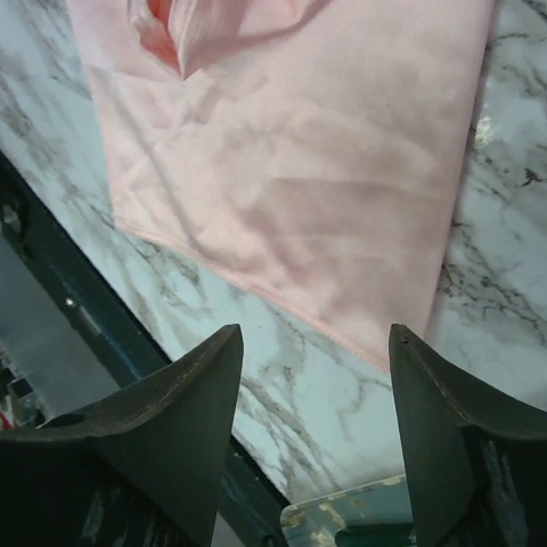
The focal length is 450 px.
Aligning the TCP with the shiny salmon-pink satin napkin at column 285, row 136 requires a shift to the left.
The camera is separated from the shiny salmon-pink satin napkin by 199 mm.
